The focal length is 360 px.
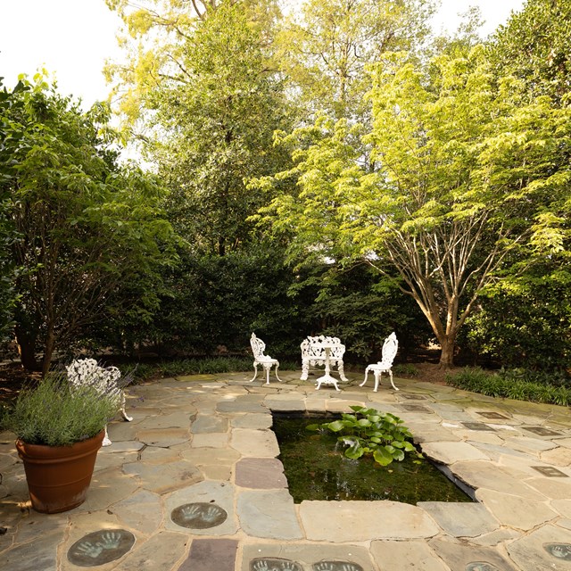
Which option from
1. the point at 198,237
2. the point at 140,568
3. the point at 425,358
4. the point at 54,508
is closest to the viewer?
the point at 140,568

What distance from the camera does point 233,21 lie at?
35.4 ft

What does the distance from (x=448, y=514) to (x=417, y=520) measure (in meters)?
0.29

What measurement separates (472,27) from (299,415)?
58.8ft

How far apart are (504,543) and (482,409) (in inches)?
147

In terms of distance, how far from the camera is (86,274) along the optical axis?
19.7 ft

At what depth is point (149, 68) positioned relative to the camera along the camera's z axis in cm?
1383

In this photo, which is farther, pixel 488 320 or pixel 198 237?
pixel 198 237

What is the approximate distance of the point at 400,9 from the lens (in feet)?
44.1

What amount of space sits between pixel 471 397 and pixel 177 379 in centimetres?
562

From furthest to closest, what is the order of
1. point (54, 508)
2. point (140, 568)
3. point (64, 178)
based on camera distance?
point (64, 178) → point (54, 508) → point (140, 568)

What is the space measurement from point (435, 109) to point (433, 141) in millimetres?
504

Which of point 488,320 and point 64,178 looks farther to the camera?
point 488,320

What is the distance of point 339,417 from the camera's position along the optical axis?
207 inches

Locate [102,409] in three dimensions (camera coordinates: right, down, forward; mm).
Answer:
(-1467, 989, 2898)

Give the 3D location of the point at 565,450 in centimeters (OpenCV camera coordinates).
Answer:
(321, 189, 416)

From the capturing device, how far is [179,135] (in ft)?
36.5

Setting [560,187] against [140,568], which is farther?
[560,187]

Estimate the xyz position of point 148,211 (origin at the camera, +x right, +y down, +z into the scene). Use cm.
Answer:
(-188, -102, 498)

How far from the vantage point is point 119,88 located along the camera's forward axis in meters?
15.4

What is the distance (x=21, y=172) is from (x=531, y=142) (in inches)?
284

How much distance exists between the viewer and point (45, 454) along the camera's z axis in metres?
2.57

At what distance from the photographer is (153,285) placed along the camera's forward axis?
302 inches
